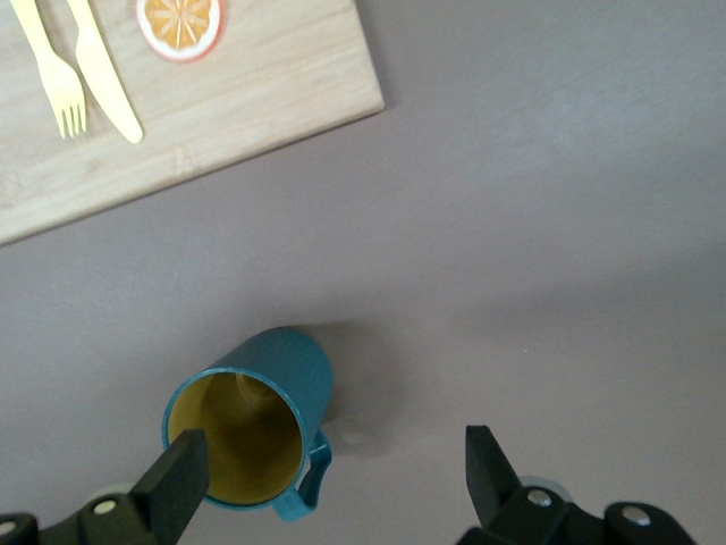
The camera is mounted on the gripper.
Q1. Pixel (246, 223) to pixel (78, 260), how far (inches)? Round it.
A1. around 5in

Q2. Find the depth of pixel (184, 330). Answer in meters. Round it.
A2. around 0.33m

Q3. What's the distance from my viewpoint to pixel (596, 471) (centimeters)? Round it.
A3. around 31cm

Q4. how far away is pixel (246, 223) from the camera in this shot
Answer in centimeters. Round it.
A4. around 32cm

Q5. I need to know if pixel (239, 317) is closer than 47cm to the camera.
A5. yes

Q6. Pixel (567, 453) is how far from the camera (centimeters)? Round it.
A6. around 31cm

